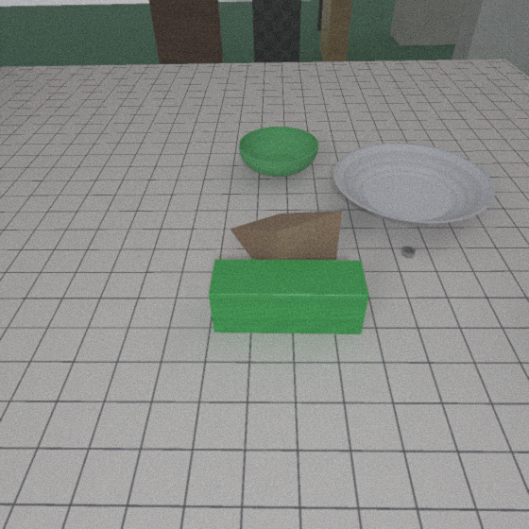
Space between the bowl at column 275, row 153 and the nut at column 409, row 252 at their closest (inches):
5.4 inches
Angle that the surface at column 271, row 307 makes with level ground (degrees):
90°
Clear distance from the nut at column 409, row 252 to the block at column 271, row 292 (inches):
2.7 inches
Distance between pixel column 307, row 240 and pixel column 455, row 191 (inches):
7.9 inches
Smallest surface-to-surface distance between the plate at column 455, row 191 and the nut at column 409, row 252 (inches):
0.8 inches
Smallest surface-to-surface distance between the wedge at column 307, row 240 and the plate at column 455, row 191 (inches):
1.9 inches
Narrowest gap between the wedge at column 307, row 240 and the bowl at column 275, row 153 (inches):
2.0 inches
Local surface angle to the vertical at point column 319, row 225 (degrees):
0°
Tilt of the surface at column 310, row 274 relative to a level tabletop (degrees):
0°
